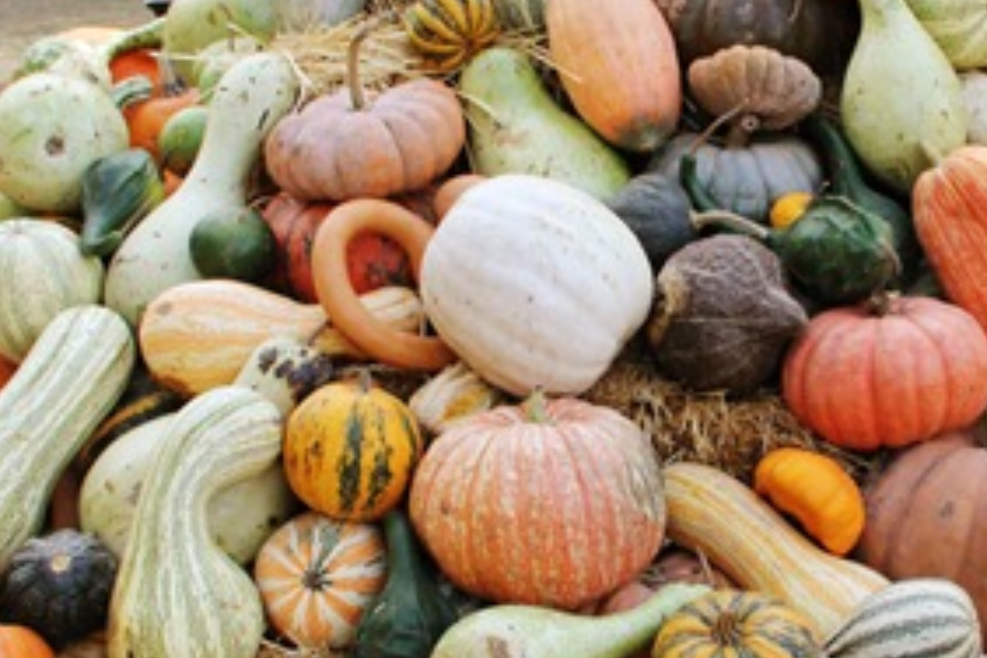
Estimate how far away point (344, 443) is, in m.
3.836
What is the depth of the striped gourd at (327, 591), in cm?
382.2
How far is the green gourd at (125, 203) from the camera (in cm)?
462.5
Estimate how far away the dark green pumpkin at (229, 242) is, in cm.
440.2
